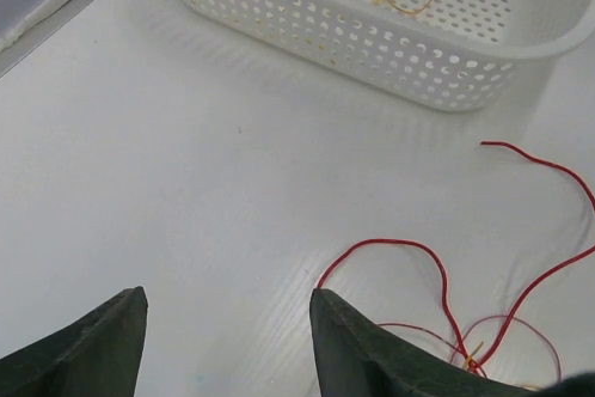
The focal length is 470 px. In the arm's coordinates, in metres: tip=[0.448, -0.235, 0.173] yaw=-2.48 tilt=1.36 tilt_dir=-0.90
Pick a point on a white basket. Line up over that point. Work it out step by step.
White basket: pixel (511, 8)
Spot straight below the gripper: (239, 386)
Offset right in the picture ≈ 0.245 m
Offset up in the picture ≈ 0.326 m
Picture right, in the arm's axes = (cos(yaw), sin(yaw)) = (cos(-2.48), sin(-2.48)) = (-0.789, -0.614)
Picture up, in the arm's axes = (-sin(yaw), cos(yaw)) = (0.614, -0.789)
Move = offset right × picture right + offset up × picture up = 0.245 × (-0.789, -0.614) + 0.326 × (0.614, -0.789) = (0.007, -0.408) m
Target = tip + move = (0.448, -0.235) + (0.007, -0.408) = (0.455, -0.643) m
Distance to move = √(0.007² + (-0.408)²) = 0.408 m
Lined up before the move (within 0.02 m)? 0.408 ≥ 0.02, so no
